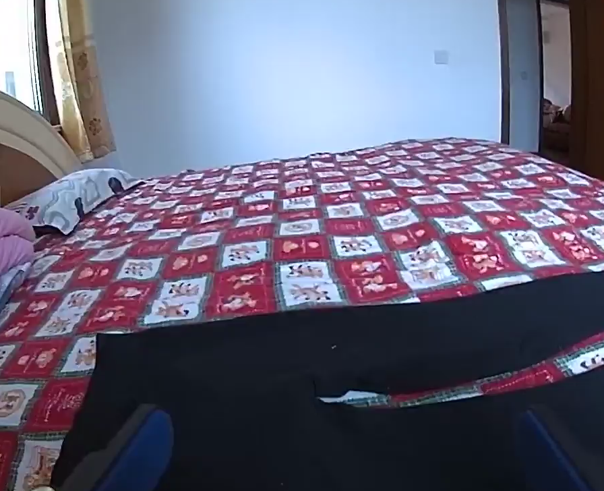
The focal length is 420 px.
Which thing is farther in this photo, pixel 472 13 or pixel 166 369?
pixel 472 13

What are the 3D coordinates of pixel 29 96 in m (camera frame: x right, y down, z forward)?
(-1.232, -0.701, 1.482)

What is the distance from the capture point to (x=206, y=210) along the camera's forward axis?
99.2 centimetres

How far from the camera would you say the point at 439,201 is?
86.6cm

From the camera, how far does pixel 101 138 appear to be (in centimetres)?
174.9

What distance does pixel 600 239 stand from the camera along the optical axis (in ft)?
2.025

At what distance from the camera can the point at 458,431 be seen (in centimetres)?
28.9

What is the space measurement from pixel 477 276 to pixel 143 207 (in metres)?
0.914

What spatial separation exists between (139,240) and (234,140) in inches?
66.54

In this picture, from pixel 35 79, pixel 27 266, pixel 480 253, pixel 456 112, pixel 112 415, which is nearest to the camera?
pixel 112 415

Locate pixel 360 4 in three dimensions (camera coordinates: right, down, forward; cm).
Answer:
(31.1, -146.1, 216.7)

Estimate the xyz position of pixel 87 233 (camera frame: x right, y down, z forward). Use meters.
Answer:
(-0.550, -0.044, 0.961)

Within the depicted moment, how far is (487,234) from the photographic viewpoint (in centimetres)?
66.0

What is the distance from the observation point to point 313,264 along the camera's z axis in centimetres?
64.3

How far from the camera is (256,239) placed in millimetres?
742

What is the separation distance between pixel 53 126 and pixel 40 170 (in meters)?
0.346

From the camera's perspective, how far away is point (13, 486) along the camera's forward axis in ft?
0.874

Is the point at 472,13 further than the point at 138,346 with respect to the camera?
Yes

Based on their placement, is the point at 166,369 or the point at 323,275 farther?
the point at 323,275

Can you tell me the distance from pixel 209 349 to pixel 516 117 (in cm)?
449.7

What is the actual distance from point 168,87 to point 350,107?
1099 millimetres

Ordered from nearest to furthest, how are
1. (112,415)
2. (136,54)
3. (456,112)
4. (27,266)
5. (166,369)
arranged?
(112,415)
(166,369)
(27,266)
(136,54)
(456,112)

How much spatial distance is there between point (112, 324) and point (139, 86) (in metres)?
2.146
